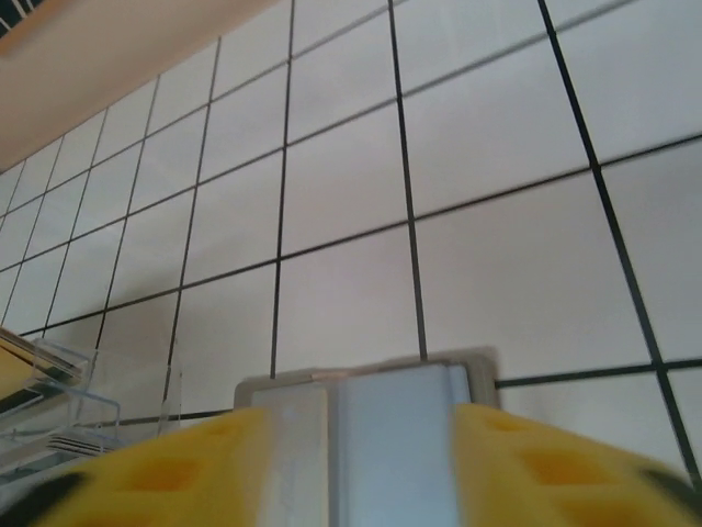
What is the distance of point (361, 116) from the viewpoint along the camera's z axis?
12.31 inches

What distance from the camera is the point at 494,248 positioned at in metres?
0.226

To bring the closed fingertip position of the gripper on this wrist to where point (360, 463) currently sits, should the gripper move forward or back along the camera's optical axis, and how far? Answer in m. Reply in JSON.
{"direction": "forward", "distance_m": 0.117}

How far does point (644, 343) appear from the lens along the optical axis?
0.585ft

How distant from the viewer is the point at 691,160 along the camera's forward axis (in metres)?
0.194

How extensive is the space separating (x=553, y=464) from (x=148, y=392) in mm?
317

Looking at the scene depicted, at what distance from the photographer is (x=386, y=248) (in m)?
0.260

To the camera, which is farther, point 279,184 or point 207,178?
point 207,178

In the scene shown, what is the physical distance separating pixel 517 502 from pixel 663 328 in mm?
155

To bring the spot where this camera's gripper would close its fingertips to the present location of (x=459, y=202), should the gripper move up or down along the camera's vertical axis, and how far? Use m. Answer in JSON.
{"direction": "up", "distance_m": 0.072}

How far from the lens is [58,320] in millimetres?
426

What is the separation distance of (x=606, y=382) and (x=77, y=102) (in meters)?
0.684

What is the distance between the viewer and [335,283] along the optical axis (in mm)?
270

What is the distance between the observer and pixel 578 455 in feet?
0.229

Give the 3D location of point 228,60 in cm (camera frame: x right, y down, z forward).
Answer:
(-12.5, -21.2, 44.0)

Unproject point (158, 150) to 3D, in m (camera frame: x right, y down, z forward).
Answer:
(-0.199, -0.121, 0.447)

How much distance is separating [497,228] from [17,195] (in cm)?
67.7

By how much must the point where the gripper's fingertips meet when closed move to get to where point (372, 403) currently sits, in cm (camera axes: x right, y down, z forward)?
(0.9, 3.4, 12.6)

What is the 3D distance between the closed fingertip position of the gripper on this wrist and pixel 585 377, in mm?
135

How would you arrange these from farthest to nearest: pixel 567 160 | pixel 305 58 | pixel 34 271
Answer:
pixel 34 271
pixel 305 58
pixel 567 160

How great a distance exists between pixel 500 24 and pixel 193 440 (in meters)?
0.304

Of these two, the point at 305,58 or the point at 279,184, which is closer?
the point at 279,184

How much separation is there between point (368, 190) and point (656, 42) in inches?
6.80

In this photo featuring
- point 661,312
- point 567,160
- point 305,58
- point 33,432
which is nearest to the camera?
point 661,312

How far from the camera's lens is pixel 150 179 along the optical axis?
43.4cm

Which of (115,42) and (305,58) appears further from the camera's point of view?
(115,42)

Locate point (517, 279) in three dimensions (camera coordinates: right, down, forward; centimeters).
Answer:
(8.3, 0.6, 21.4)
